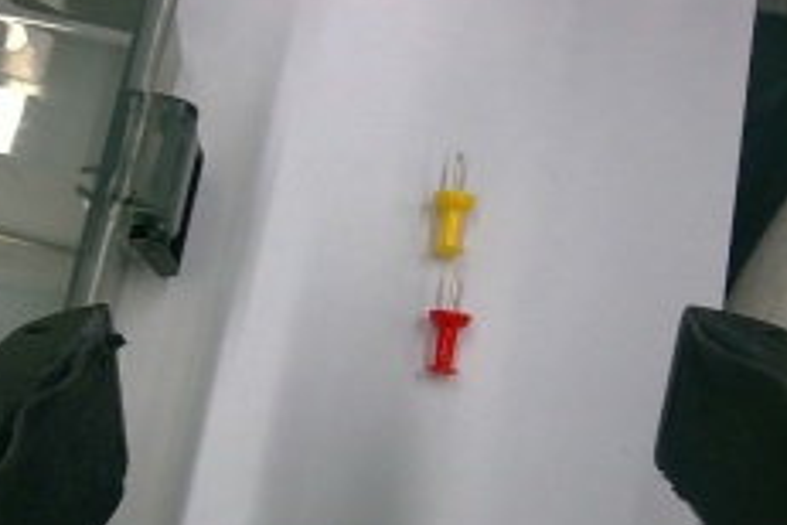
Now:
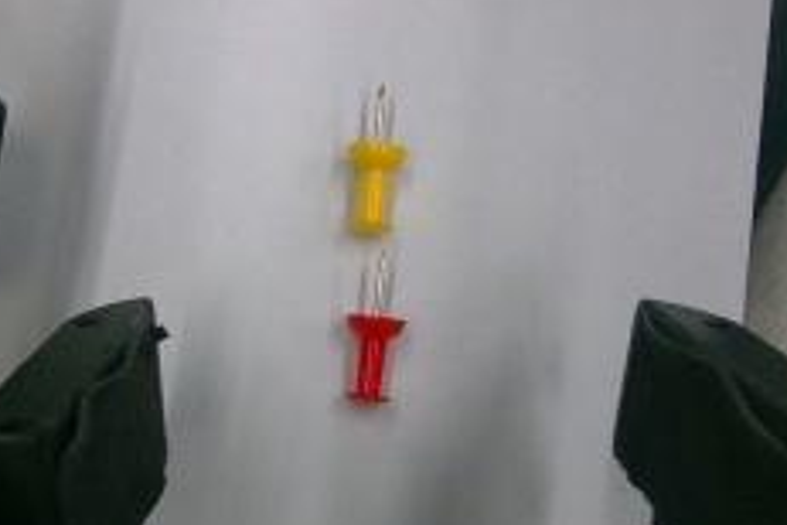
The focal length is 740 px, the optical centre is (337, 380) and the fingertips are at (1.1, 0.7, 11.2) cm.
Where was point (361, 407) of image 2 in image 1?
[436, 378]
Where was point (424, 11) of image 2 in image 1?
[490, 102]
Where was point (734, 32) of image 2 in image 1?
[714, 124]
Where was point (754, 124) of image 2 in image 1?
[728, 191]
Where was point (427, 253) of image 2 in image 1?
[488, 271]
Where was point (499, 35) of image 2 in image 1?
[544, 120]
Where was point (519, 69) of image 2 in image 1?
[558, 145]
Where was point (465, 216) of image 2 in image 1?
[515, 246]
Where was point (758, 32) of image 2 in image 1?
[732, 126]
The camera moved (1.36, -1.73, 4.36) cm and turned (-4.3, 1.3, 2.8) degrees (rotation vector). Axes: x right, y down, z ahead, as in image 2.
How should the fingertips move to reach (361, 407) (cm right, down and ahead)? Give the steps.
Same point in image 1: (436, 378)
Lens distortion: small
Without the rotation = (436, 378) rotated by (4.3, -1.3, -2.8) degrees = (418, 318)
Disparity in y = 318 - 407 = -89 px
Pixels from centre = 318 - 380 = -62 px
Depth = (focal length · move down - pixels from centre · move ahead) / disparity = (740 · (-1.73) - (-62) · 4.36) / (-89) = (-1280.2 - (-270.32)) / (-89) = -1009.88 / (-89) = 11.3 cm
Right of the camera = (x - centre x) · depth / focal length = (361 - 337) · 11.3 / 740 = 0.4 cm
Down from the camera = (y - centre y) · depth / focal length = (407 - 380) · 11.3 / 740 = 0.4 cm
From the fingertips = (right, down, depth) - fingertips = (0.4, 0.4, 11.3) - (1.1, 0.7, 11.2) = (-0.7, -0.3, 0.1) cm
Between the fingers? yes
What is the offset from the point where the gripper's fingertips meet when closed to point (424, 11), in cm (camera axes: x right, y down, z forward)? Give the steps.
Same point in image 1: (490, 102)
Lens distortion: small
Without the rotation = (490, 102) rotated by (4.3, -1.3, -2.8) degrees = (462, 31)
Disparity in x = 462 - 424 = 38 px
Pixels from centre = 462 - 337 = 125 px
Depth = (focal length · move right - pixels from centre · move ahead) / disparity = (740 · 1.36 - 125 · 4.36) / 38 = (1006.4 - 545) / 38 = 461.4 / 38 = 12.1 cm
Right of the camera = (x - centre x) · depth / focal length = (424 - 337) · 12.1 / 740 = 1.4 cm
Down from the camera = (y - centre y) · depth / focal length = (11 - 380) · 12.1 / 740 = -6.0 cm
From the fingertips = (right, down, depth) - fingertips = (1.4, -6.0, 12.1) - (1.1, 0.7, 11.2) = (0.3, -6.7, 0.9) cm
Between the fingers? no
